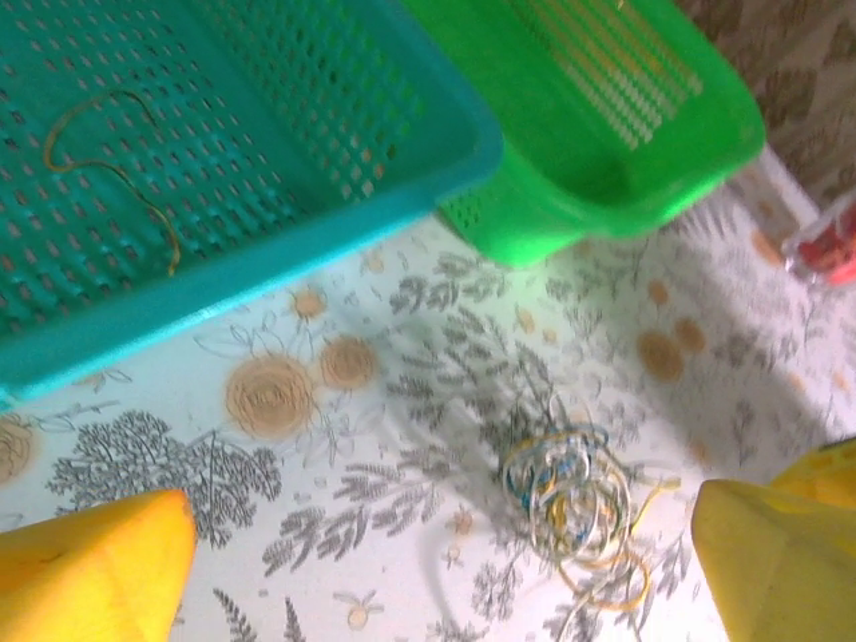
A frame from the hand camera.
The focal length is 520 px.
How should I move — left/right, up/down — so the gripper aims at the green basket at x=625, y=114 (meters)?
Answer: 0.157 m to the right and 0.039 m up.
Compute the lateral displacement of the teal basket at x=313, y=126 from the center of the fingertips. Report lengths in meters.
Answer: Estimate: 0.069 m to the left.
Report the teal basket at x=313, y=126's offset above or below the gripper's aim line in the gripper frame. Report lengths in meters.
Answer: The teal basket at x=313, y=126 is 0.043 m up.
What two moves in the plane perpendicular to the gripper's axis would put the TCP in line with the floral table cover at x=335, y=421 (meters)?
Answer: Move the gripper 0.049 m to the left and 0.082 m down.
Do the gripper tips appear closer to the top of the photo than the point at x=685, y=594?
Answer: Yes.
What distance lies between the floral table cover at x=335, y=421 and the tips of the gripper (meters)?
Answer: The floral table cover is 0.166 m away.
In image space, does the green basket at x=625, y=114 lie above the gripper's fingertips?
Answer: Yes.
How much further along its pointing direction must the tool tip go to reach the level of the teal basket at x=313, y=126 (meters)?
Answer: I'd say 0.241 m.
